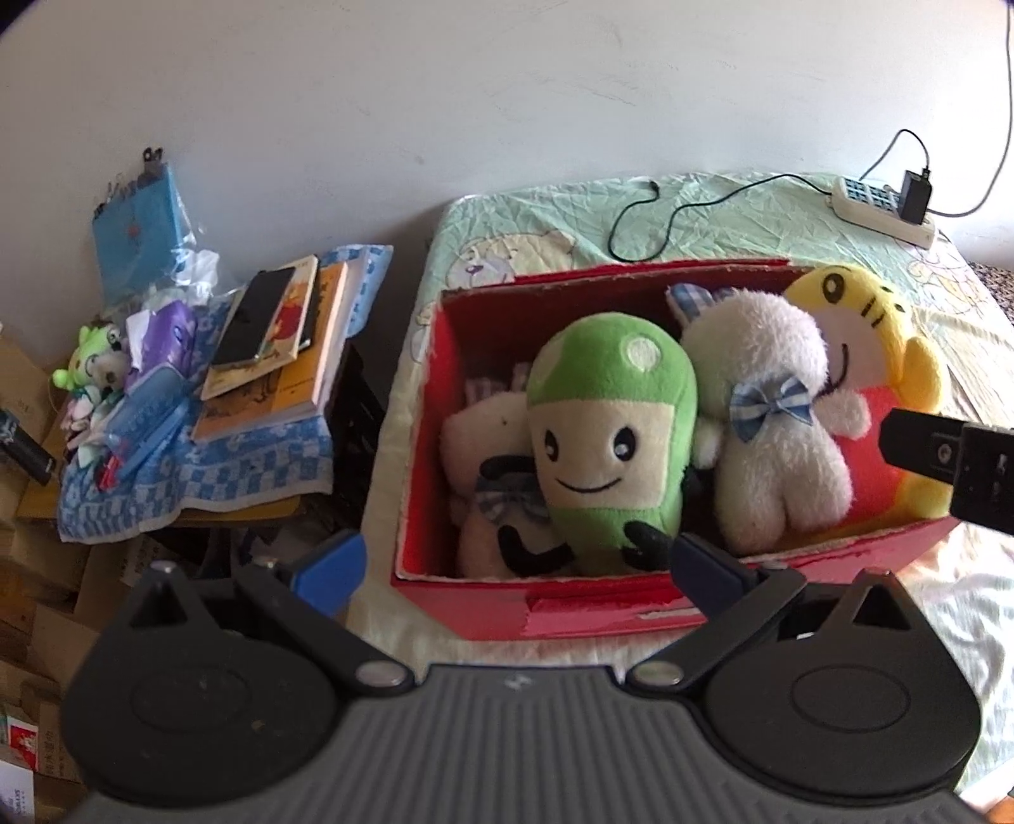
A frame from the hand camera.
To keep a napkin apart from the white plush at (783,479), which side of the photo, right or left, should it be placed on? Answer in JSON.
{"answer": "left"}
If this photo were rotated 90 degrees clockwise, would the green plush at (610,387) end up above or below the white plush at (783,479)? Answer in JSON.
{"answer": "above"}
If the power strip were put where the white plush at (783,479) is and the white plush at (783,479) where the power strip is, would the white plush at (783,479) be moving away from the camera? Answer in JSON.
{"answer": "yes"}
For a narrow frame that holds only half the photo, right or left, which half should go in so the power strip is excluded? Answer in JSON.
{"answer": "left"}
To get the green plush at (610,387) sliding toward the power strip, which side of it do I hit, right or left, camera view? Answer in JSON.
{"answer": "left"}
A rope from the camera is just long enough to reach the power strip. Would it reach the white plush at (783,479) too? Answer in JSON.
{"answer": "yes"}
